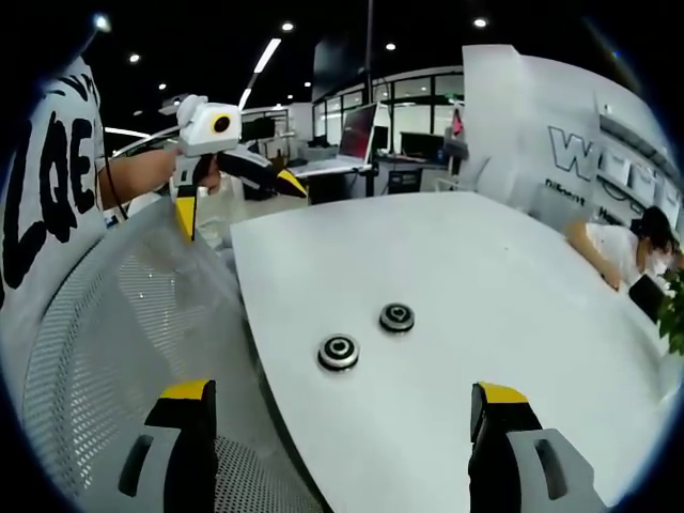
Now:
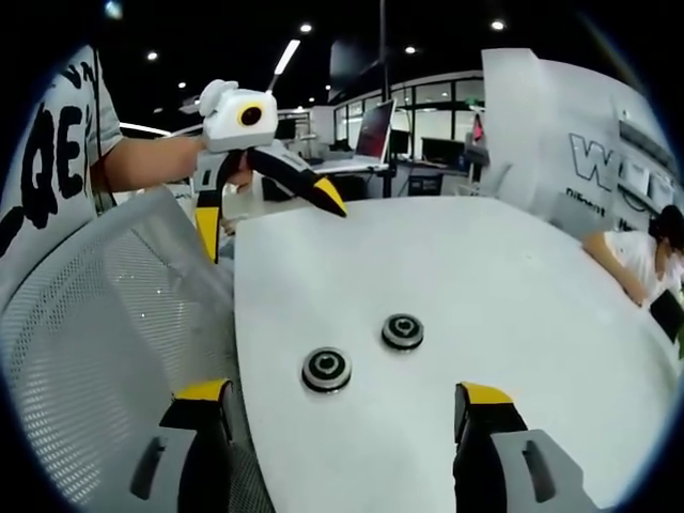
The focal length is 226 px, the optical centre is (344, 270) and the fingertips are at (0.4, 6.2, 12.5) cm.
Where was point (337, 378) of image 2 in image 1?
[348, 358]
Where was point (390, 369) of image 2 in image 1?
[390, 350]
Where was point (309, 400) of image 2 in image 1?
[326, 378]
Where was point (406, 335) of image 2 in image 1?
[400, 320]
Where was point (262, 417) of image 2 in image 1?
[287, 396]
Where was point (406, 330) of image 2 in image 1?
[400, 316]
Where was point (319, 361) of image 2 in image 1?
[332, 345]
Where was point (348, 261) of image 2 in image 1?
[342, 258]
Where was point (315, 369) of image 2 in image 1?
[330, 351]
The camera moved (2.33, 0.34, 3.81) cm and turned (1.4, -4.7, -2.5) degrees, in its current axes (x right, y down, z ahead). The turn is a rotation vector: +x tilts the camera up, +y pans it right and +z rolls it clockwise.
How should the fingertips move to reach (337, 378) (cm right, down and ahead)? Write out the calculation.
In image 1: (348, 358)
Lens distortion: small
Without the rotation = (348, 358) rotated by (-1.4, 4.7, 2.5) degrees = (363, 365)
Parallax in x = 363 - 337 = 26 px
Pixels from centre = 363 - 344 = 19 px
Depth = (focal length * move right - pixels from centre * move ahead) / parallax = (226 * 2.33 - 19 * 3.81) / 26 = (526.58 - 72.39) / 26 = 454.19 / 26 = 17.5 cm
Right of the camera ~ -0.6 cm
Down from the camera ~ 9.1 cm
From the fingertips = (right, down, depth) - fingertips = (-0.6, 9.1, 17.5) - (0.4, 6.2, 12.5) = (-1.0, 2.9, 5.0) cm
Between the fingers? no
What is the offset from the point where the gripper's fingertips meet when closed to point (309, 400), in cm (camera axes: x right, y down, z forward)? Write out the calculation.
In image 1: (326, 378)
Lens distortion: significant, but it mostly cancels in the depth
Without the rotation = (326, 378) rotated by (-1.4, 4.7, 2.5) degrees = (340, 384)
Parallax in x = 340 - 309 = 31 px
Pixels from centre = 340 - 344 = -4 px
Depth = (focal length * move right - pixels from centre * move ahead) / parallax = (226 * 2.33 - (-4) * 3.81) / 31 = (526.58 - (-15.24)) / 31 = 541.82 / 31 = 17.5 cm
Right of the camera ~ -3.1 cm
Down from the camera ~ 11.4 cm
From the fingertips = (right, down, depth) - fingertips = (-3.1, 11.4, 17.5) - (0.4, 6.2, 12.5) = (-3.5, 5.2, 5.0) cm
Between the fingers? no
